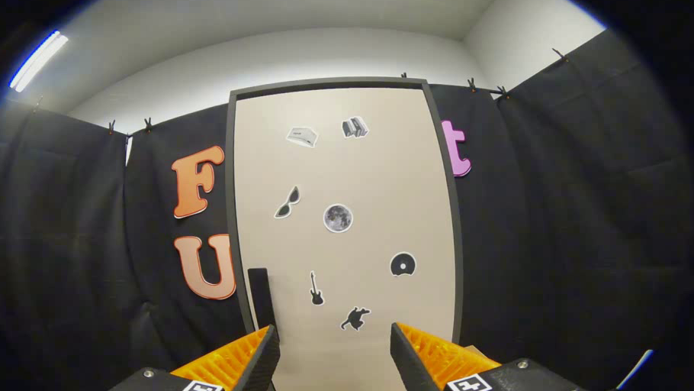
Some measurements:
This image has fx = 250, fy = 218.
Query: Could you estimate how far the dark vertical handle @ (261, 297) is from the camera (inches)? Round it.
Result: 12 inches
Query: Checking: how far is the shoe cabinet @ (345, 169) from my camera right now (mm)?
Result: 376 millimetres
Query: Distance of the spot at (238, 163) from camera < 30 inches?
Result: yes
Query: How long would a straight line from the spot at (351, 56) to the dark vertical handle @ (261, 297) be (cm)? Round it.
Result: 137 centimetres
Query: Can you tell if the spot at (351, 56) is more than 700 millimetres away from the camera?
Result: yes
